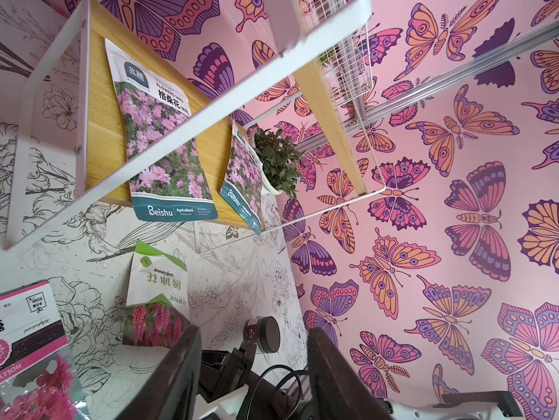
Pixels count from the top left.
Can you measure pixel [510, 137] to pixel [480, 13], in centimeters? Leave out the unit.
31.5

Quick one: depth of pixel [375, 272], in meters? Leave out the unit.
0.812

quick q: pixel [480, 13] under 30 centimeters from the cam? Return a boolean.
false

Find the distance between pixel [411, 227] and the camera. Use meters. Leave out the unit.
0.787

